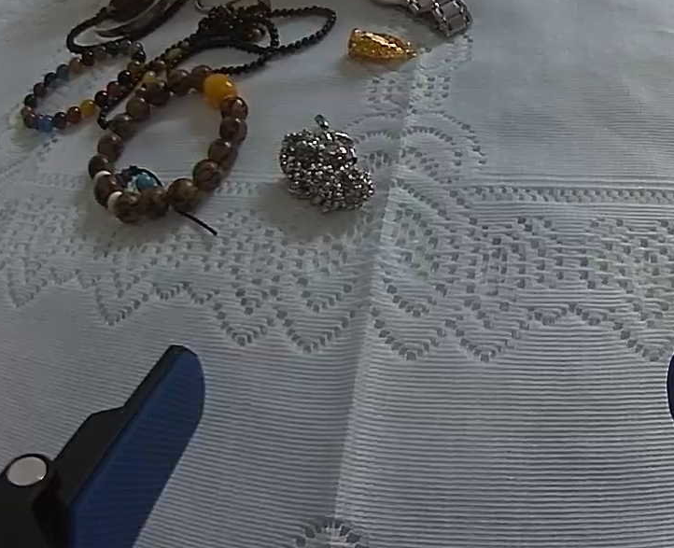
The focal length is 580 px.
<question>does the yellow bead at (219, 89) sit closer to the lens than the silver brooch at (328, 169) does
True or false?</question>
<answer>False.</answer>
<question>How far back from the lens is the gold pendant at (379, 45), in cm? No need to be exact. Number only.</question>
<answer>23</answer>
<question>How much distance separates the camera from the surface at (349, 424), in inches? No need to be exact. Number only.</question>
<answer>6</answer>
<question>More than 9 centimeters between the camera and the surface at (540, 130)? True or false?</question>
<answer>True.</answer>
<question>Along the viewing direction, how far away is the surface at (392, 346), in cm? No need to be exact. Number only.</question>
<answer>16</answer>
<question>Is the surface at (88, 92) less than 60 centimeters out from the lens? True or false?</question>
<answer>True.</answer>
